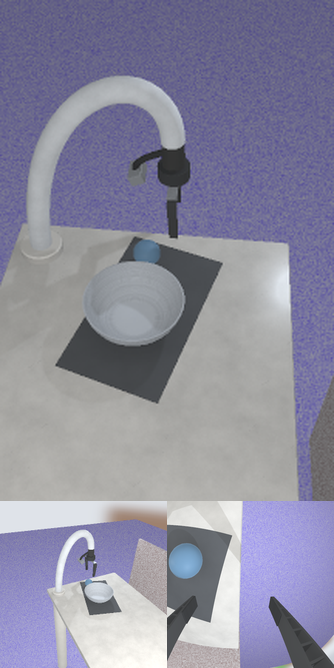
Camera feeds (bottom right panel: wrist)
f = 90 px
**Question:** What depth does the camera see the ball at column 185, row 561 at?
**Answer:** around 3.9 in

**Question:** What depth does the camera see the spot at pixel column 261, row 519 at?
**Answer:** around 34.9 in

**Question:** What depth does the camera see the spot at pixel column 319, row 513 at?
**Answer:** around 33.8 in

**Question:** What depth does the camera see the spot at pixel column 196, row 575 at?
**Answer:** around 6.3 in

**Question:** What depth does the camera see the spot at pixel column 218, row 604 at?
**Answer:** around 7.5 in

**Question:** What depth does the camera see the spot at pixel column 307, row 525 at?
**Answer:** around 37.0 in

